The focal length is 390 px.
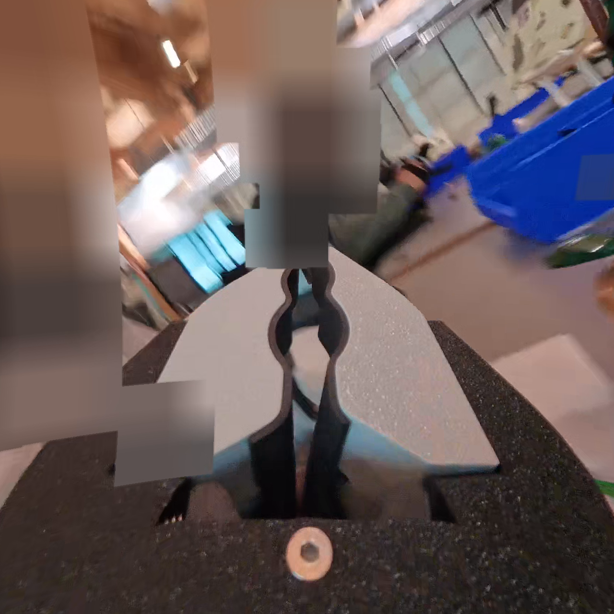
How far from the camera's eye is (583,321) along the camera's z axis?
30.1 centimetres

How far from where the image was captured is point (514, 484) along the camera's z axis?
0.203ft

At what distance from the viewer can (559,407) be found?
243 mm

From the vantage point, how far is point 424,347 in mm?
87

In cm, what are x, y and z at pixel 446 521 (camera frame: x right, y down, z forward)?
(2.1, 3.2, 6.0)

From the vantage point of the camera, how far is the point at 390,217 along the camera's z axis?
2.822ft

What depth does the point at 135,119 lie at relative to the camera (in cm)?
428.0

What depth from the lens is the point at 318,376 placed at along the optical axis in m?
0.189

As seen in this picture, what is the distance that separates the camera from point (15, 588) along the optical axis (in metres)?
0.052

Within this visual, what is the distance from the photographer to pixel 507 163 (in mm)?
592

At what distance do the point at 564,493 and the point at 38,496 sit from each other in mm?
81

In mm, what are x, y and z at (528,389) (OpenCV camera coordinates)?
(157, 57, 273)

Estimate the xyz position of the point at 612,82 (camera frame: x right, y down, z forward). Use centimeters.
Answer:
(44.1, -32.4, 53.1)
